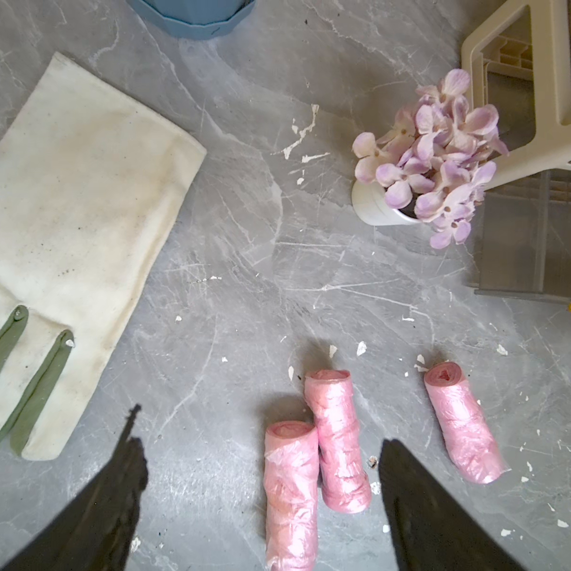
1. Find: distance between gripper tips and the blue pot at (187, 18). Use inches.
11.6 inches
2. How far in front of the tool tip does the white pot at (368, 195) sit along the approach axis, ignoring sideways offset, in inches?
8.1 inches
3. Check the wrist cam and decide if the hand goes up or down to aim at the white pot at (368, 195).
up
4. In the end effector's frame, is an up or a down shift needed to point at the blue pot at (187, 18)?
up
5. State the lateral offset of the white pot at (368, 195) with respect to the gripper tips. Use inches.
3.6 inches right
